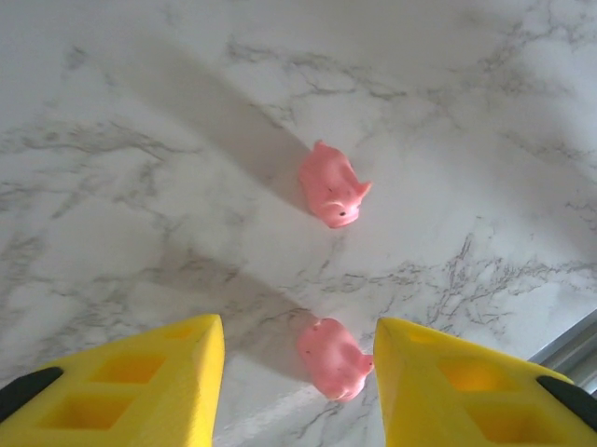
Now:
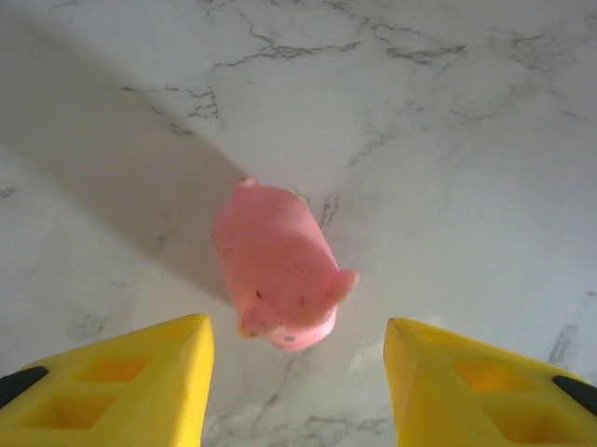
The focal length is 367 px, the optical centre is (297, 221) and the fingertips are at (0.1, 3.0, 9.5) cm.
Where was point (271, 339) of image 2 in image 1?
[332, 217]
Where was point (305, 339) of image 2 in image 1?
[348, 215]
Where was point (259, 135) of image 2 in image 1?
[313, 130]
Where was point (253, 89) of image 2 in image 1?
[309, 108]
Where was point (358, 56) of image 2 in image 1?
[356, 95]
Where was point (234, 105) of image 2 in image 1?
[300, 115]
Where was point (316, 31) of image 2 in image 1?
[337, 83]
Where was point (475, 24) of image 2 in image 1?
[409, 83]
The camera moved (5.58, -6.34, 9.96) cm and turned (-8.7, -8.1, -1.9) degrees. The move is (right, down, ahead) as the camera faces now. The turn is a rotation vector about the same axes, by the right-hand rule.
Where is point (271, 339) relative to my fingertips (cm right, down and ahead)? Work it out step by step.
In image 1: (332, 217)
Lens distortion: small
Corrected for the turn = (332, 217) rotated by (8.7, 8.1, 1.9) degrees = (387, 162)
Disparity in y = 162 - 339 = -177 px
Pixels from centre = 162 - 221 = -59 px
Depth = (focal length * move down - pixels from centre * move ahead) / disparity = (367 * (-6.34) - (-59) * 9.96) / (-177) = (-2326.78 - (-587.64)) / (-177) = -1739.14 / (-177) = 9.8 cm
Right of the camera = (x - centre x) * depth / focal length = (271 - 297) * 9.8 / 367 = -0.7 cm
Down from the camera = (y - centre y) * depth / focal length = (339 - 221) * 9.8 / 367 = 3.2 cm
From the fingertips = (right, down, depth) - fingertips = (-0.7, 3.2, 9.8) - (0.1, 3.0, 9.5) = (-0.8, 0.2, 0.3) cm
Would the fingertips close on that exact spot? yes
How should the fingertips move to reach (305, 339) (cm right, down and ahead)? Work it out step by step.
In image 1: (348, 215)
Lens distortion: small
Corrected for the turn = (348, 215) rotated by (8.7, 8.1, 1.9) degrees = (405, 160)
Disparity in y = 160 - 339 = -179 px
Pixels from centre = 160 - 221 = -61 px
Depth = (focal length * move down - pixels from centre * move ahead) / disparity = (367 * (-6.34) - (-61) * 9.96) / (-179) = (-2326.78 - (-607.56)) / (-179) = -1719.22 / (-179) = 9.6 cm
Right of the camera = (x - centre x) * depth / focal length = (305 - 297) * 9.6 / 367 = 0.2 cm
Down from the camera = (y - centre y) * depth / focal length = (339 - 221) * 9.6 / 367 = 3.1 cm
From the fingertips = (right, down, depth) - fingertips = (0.2, 3.1, 9.6) - (0.1, 3.0, 9.5) = (0.1, 0.1, 0.1) cm
Would the fingertips close on that exact spot? yes
